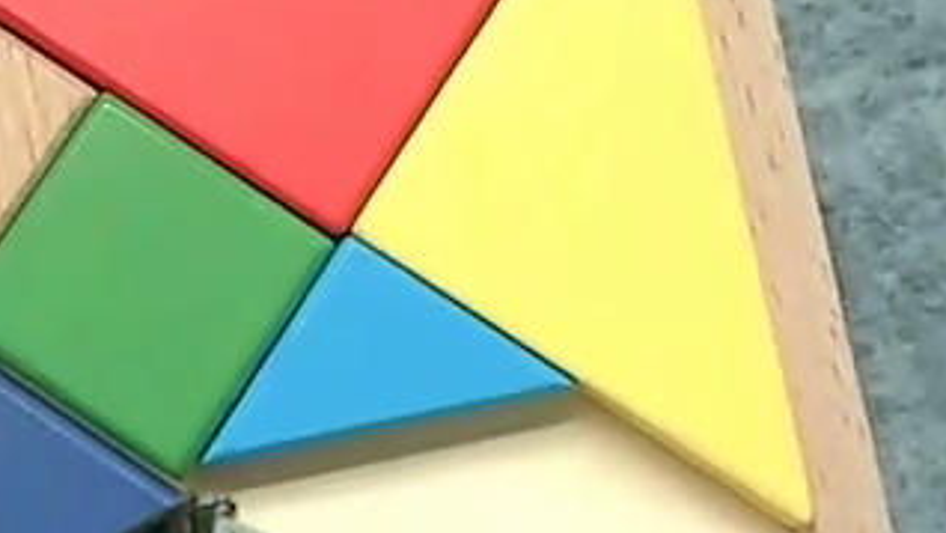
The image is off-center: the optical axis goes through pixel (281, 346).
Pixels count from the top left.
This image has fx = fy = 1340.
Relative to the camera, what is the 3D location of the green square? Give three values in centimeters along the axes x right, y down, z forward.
[-1.8, -0.8, 16.8]
